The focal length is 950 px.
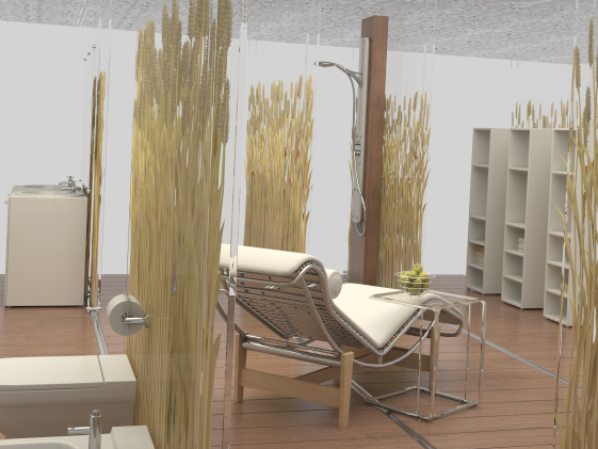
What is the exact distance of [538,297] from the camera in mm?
7664

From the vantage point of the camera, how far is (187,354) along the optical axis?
233 centimetres

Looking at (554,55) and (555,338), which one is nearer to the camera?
(555,338)

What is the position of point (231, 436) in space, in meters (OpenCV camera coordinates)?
(-0.29, 0.92, 4.20)

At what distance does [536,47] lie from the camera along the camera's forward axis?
8.11 metres

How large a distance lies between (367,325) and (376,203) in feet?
11.4

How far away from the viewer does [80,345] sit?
19.1ft

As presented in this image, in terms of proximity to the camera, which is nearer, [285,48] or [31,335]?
[31,335]

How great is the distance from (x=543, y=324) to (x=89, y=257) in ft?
11.0

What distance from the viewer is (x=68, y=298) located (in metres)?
7.00

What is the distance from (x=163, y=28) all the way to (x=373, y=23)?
5.35m

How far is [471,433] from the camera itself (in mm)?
4355

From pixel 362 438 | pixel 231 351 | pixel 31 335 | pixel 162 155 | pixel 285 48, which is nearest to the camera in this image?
pixel 231 351

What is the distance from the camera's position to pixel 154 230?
10.1 feet

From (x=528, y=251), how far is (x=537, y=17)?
6.88 ft

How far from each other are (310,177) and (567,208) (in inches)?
124

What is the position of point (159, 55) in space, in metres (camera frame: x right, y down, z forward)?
(-0.45, -0.55, 3.06)

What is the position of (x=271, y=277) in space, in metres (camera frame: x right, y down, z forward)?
(-0.13, 0.24, 4.38)

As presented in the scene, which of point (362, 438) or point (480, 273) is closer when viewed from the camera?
point (362, 438)

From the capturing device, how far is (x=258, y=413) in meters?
4.56

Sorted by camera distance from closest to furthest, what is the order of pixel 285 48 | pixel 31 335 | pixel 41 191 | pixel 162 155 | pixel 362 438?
pixel 162 155 < pixel 362 438 < pixel 31 335 < pixel 285 48 < pixel 41 191

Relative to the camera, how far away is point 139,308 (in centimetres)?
314

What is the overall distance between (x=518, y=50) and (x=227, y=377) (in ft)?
22.4
